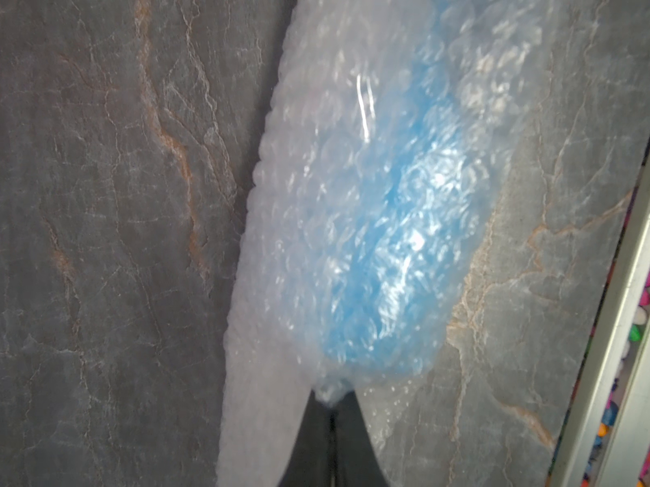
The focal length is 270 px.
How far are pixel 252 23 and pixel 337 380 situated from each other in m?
0.181

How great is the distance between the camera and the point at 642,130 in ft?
0.465

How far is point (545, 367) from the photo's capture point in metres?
0.162

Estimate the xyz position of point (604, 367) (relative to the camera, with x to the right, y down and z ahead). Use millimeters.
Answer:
(166, 69, 162)

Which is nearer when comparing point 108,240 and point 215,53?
point 215,53

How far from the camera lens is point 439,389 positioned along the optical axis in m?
0.171

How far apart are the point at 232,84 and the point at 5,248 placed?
198 mm

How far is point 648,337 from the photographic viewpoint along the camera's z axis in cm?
15.8

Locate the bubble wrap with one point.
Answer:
(295, 236)

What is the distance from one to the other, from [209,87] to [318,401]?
17.1 centimetres

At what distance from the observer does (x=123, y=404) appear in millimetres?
199

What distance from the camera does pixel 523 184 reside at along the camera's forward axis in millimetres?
151

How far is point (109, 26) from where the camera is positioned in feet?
0.551

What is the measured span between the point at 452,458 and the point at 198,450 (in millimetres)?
172

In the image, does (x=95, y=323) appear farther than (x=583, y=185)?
Yes

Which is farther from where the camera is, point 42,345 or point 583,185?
point 42,345

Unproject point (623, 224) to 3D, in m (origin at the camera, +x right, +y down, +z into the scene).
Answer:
(0.170, -0.010, 0.154)

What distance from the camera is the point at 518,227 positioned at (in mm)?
154
